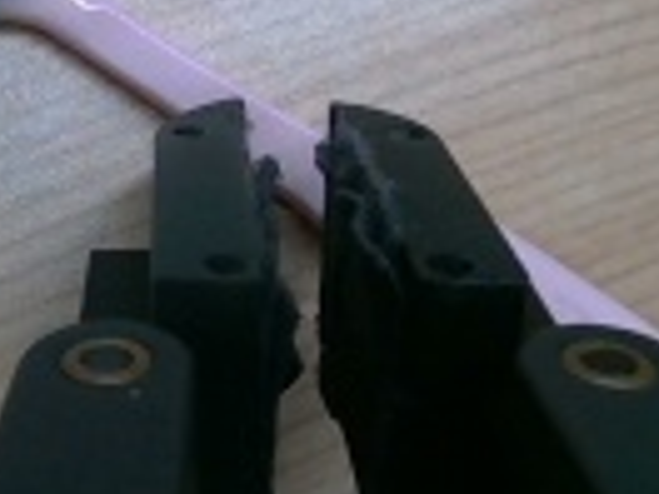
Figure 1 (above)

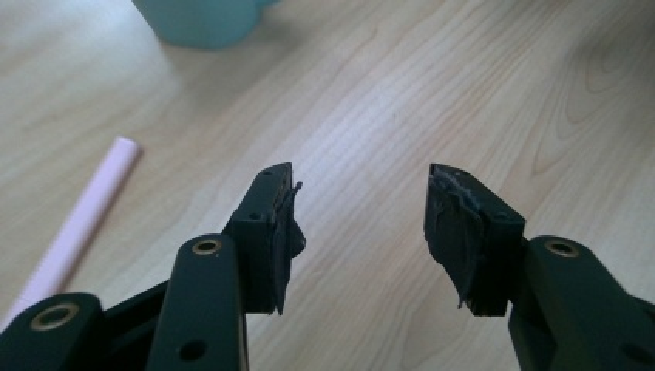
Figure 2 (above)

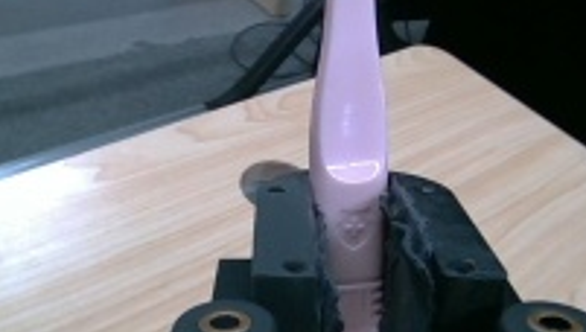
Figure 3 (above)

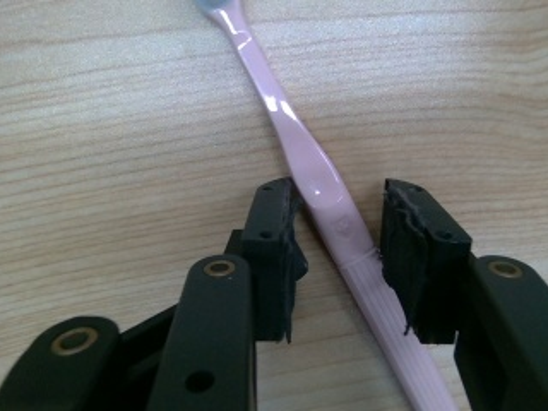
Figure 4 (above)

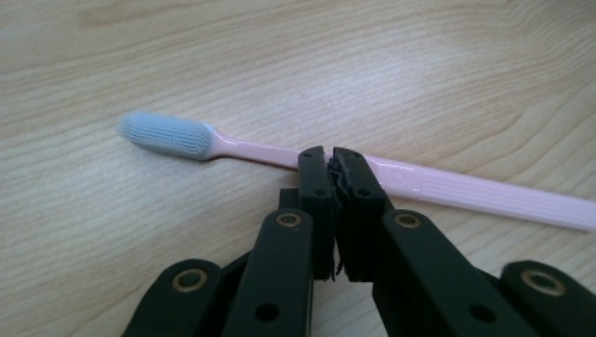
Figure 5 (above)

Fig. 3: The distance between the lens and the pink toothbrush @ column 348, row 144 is 0.092 m.
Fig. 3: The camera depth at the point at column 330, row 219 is 0.094 m.
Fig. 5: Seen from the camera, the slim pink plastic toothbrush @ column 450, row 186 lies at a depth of 0.119 m.
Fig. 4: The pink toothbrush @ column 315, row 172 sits 0.097 m from the camera.
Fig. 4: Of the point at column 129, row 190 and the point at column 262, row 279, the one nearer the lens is the point at column 262, row 279.
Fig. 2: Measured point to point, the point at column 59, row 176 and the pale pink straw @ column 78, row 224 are 0.028 m apart.
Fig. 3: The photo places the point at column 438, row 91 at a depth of 0.539 m.
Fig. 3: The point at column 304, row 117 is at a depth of 0.471 m.
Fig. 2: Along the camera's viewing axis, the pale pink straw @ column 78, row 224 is 0.157 m out.
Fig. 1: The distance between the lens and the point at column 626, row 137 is 0.129 m.
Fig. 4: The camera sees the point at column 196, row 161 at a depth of 0.108 m.
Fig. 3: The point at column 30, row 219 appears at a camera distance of 0.345 m.
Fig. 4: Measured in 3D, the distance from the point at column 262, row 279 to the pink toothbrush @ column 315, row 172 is 0.035 m.
